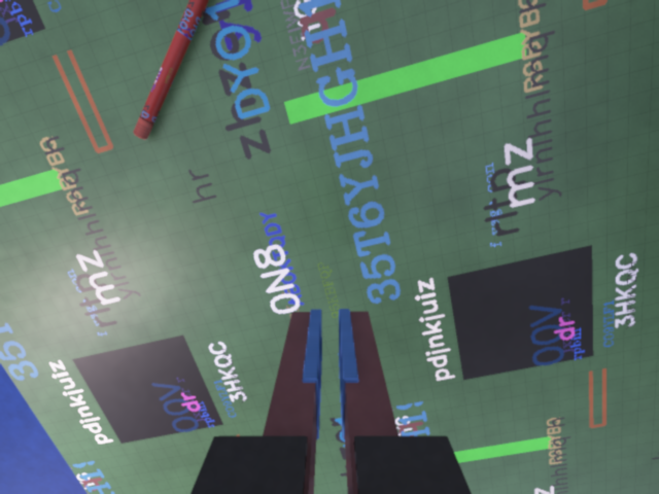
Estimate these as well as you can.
The distance between the lens and the pen at (x=170, y=67) is 178 millimeters.
In the depth comparison of point (x=517, y=378) and point (x=35, y=485), the closer one is point (x=517, y=378).
The real-world distance between point (x=517, y=378) and the pen at (x=170, y=67) is approximately 339 millimeters.
The segment joining point (x=520, y=9) and point (x=382, y=104) has a length of 92 millimeters.
The camera is separated from point (x=382, y=104) by 188 millimeters.
The distance between the camera and point (x=197, y=112) comes out to 192 millimeters.
